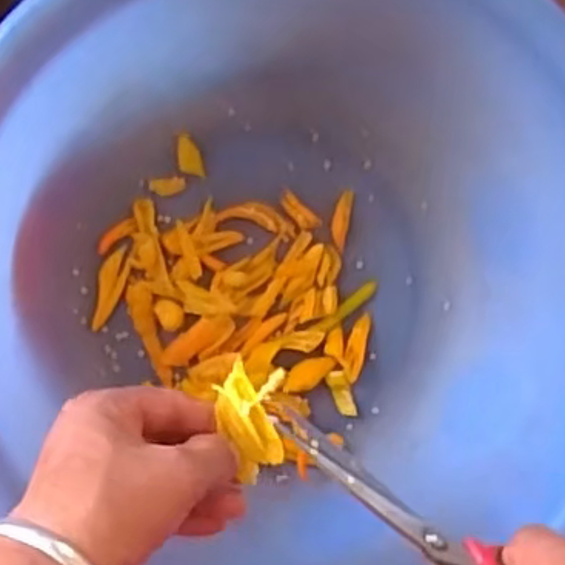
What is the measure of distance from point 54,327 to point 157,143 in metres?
0.128

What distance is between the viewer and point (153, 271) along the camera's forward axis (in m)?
0.552

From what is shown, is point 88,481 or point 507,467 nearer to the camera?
point 88,481

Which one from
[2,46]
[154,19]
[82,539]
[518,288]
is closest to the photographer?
[82,539]

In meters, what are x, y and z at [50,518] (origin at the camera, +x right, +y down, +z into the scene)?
(-0.085, 0.086, 0.324)

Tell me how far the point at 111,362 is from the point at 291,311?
0.381 feet

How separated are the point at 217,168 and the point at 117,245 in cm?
7.9

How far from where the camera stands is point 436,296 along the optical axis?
0.579m

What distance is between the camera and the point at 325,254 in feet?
1.850

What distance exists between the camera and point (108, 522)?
0.329m

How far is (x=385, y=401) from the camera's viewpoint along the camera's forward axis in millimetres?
571

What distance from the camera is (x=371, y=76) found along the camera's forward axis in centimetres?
53.3

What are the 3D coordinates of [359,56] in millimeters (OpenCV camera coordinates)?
(43, -128, 524)

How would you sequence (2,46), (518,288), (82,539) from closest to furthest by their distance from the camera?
(82,539) < (2,46) < (518,288)

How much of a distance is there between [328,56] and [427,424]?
0.228 m

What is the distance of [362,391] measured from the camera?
0.575m

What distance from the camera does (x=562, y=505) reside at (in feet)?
1.502

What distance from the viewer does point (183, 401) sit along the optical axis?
0.408 metres

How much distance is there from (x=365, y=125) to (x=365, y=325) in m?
0.123

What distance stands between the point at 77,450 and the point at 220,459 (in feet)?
0.203

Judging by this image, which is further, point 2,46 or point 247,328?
point 247,328

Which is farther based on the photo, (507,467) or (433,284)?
(433,284)

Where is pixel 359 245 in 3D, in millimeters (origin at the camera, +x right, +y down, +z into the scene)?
(48, -23, 578)
